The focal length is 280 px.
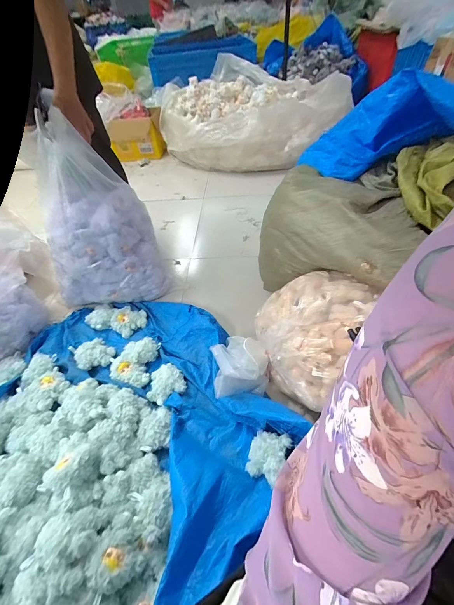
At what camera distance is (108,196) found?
974mm

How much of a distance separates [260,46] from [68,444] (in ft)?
8.73

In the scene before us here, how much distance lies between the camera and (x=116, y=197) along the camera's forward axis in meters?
0.99

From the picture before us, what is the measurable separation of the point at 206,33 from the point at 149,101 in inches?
28.45

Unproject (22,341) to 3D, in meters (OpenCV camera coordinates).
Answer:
(-0.747, 0.143, 1.038)

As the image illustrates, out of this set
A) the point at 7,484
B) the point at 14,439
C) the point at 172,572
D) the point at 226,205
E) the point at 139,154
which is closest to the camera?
the point at 172,572

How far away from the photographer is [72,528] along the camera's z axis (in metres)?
0.59

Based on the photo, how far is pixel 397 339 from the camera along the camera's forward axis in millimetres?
148

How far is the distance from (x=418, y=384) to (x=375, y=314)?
0.162 feet

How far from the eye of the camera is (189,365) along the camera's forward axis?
0.95 metres

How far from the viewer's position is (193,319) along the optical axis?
103.1 centimetres

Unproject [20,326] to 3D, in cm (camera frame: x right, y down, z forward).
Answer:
(-72.7, 8.4, 100.0)

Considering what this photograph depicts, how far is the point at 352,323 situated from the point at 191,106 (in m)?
1.66

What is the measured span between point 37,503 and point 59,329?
600 millimetres

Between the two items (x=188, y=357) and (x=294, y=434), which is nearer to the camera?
(x=294, y=434)

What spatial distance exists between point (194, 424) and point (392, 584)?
29.10 inches

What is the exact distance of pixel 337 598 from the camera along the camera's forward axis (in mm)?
170

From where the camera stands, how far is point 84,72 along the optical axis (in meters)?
0.86

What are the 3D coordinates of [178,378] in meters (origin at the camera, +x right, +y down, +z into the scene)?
(-0.154, 0.242, 0.904)

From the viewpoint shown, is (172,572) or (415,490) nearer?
(415,490)

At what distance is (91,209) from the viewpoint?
0.97 metres

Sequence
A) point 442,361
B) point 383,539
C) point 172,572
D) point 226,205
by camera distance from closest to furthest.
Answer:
point 442,361, point 383,539, point 172,572, point 226,205

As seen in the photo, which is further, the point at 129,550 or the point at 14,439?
the point at 14,439
